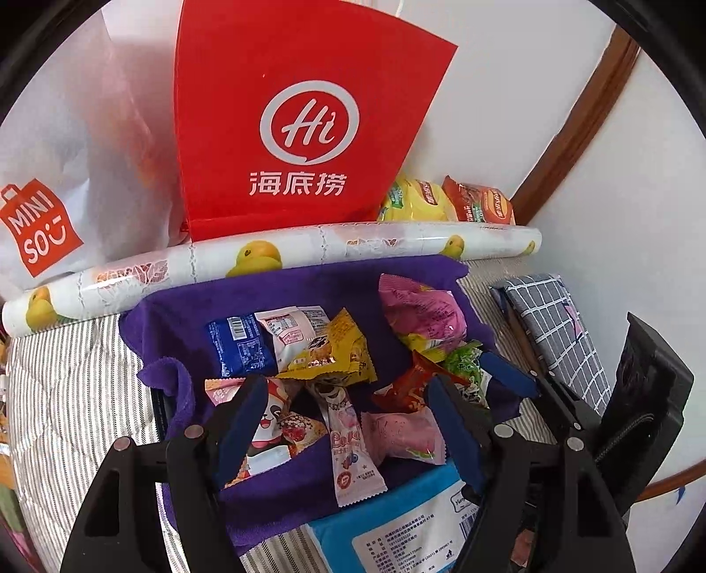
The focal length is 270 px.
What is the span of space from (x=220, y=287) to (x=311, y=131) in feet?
0.52

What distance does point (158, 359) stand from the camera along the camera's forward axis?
0.551 ft

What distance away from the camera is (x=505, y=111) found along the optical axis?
0.33 meters

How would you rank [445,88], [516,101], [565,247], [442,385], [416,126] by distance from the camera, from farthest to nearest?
[565,247] > [516,101] > [445,88] > [416,126] > [442,385]

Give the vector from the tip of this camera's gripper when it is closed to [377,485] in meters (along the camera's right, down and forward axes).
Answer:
(0.019, 0.081, 0.017)

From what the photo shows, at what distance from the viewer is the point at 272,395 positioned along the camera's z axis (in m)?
0.17

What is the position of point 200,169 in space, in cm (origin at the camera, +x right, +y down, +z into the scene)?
(-12.7, -11.8, 18.7)

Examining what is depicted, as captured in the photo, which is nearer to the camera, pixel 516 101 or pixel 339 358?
pixel 339 358

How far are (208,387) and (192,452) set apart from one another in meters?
0.14

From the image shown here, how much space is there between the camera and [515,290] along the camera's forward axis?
0.34 m

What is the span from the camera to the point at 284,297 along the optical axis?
0.25 metres

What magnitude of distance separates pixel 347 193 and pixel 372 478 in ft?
0.86

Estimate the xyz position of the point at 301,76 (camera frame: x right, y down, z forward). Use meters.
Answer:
(-0.035, -0.171, 0.146)

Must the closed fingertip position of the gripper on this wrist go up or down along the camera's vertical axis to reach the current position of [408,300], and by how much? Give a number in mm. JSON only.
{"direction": "up", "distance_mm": 40}

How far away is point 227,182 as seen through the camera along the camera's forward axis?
0.692 ft

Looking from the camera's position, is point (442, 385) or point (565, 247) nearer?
point (442, 385)

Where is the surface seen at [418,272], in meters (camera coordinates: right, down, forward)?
(0.082, -0.039, 0.309)

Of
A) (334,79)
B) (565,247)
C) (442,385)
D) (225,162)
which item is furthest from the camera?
(565,247)

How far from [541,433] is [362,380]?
27.0cm

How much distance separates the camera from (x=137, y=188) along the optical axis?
171 millimetres

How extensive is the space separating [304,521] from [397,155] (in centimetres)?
33.0

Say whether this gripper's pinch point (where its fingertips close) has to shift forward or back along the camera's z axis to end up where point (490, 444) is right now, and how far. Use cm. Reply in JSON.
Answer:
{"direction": "back", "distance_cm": 6.3}

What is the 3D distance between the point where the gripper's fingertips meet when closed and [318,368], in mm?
66

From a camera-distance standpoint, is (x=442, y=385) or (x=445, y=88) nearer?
(x=442, y=385)

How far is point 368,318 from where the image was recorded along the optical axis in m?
0.28

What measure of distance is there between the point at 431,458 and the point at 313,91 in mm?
294

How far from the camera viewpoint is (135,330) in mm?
187
